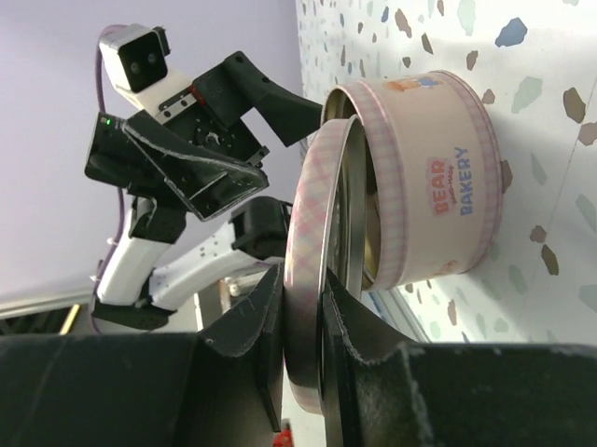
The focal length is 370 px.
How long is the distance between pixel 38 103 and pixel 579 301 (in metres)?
0.825

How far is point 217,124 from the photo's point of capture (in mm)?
344

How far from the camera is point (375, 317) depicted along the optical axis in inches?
3.57

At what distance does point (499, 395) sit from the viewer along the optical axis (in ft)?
0.099

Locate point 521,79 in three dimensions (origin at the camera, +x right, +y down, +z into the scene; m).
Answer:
(0.096, -0.067, 0.161)

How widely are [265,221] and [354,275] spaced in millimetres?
319

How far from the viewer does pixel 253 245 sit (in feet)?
1.707

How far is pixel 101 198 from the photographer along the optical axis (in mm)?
770

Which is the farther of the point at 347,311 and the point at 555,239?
the point at 555,239

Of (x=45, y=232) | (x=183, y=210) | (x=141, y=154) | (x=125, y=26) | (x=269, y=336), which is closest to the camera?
(x=269, y=336)

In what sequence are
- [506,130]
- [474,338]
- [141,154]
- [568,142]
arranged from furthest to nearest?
1. [141,154]
2. [474,338]
3. [506,130]
4. [568,142]

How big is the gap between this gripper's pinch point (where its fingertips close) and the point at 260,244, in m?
0.373

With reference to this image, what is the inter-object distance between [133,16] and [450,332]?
2.260ft

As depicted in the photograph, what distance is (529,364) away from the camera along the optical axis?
3.2 centimetres

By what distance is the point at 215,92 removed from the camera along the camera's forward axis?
33.7cm

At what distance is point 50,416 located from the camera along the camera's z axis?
2.9cm

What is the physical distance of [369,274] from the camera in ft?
0.759

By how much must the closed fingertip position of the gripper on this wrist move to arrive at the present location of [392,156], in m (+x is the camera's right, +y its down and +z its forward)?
(0.043, -0.053, 0.029)

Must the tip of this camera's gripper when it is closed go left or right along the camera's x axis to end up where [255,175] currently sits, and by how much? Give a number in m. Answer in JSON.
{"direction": "left", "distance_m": 0.035}

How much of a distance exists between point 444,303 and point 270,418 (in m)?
0.226

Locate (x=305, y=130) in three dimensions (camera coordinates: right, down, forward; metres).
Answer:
(0.000, -0.090, 0.337)

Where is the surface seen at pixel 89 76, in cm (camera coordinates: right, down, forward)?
(-38.9, -27.4, 65.1)

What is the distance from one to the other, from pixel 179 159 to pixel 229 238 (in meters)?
0.258

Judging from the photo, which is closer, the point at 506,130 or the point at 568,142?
the point at 568,142

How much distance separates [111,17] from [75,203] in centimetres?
37.5

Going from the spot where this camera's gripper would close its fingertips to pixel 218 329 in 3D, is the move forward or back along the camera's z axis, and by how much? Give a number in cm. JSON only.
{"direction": "back", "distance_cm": 6.7}

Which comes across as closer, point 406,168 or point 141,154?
point 406,168
